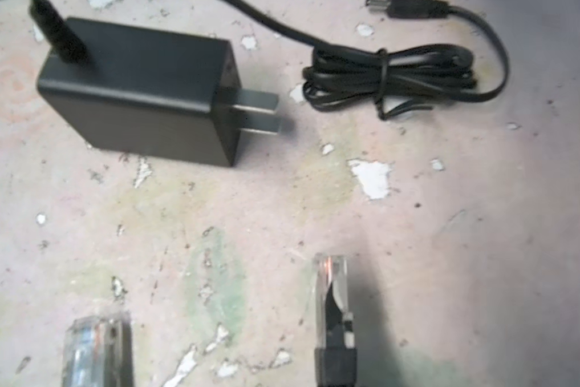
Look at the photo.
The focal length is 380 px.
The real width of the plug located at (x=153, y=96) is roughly 4 cm.
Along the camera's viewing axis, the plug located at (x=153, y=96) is 11 cm out.
